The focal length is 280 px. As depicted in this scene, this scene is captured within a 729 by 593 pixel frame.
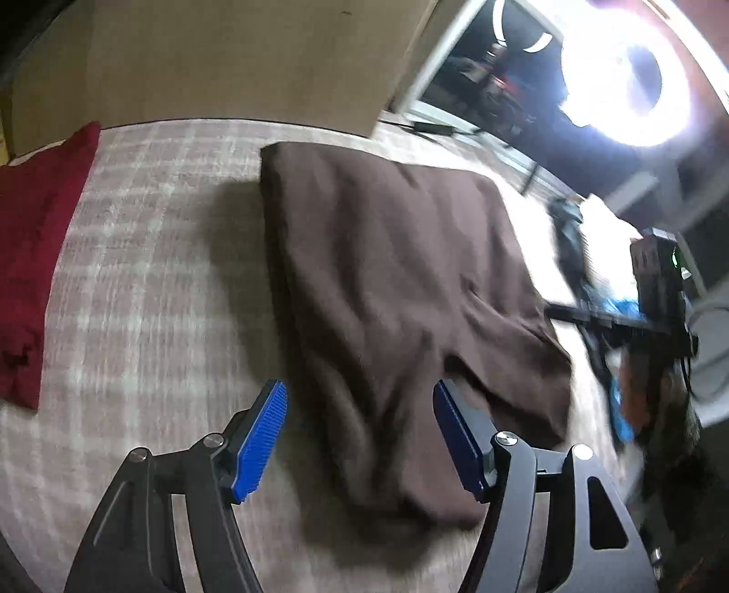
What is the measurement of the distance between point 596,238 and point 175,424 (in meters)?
0.539

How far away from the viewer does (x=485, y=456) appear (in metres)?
0.067

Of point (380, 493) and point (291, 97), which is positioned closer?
point (380, 493)

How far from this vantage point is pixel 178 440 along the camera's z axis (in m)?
0.112

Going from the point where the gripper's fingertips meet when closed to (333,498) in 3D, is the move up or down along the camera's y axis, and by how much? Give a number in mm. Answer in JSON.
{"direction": "down", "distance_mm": 71}

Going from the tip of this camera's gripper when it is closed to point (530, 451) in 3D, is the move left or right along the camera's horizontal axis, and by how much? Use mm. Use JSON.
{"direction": "right", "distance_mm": 49}

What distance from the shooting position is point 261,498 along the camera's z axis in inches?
4.57

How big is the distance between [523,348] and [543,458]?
141mm

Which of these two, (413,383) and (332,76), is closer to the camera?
(413,383)

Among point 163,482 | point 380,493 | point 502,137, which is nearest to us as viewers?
point 163,482

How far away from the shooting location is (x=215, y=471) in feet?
0.198

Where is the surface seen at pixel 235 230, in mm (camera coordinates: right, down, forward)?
(-87, -53, 175)

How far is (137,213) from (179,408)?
0.472 feet

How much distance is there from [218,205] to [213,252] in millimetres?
42

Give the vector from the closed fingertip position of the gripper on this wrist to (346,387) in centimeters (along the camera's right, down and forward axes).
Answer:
(-0.8, 0.7, 1.1)

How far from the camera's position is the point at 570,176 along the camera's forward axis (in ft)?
1.772

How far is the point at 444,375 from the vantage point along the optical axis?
16.4cm

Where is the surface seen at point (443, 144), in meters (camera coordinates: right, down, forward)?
(0.121, -0.241, 0.354)

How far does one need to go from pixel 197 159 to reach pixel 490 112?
0.512 metres

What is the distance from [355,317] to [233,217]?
0.380 feet

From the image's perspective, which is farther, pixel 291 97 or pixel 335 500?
pixel 291 97

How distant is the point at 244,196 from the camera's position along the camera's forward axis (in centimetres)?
18.9

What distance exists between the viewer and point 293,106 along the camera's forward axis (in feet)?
0.757

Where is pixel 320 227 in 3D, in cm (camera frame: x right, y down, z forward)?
(-2.5, -5.0, 16.8)

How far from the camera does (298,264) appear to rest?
0.155 meters

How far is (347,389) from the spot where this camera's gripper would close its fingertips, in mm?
15

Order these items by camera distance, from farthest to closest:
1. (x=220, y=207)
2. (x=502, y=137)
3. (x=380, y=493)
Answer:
(x=502, y=137)
(x=220, y=207)
(x=380, y=493)
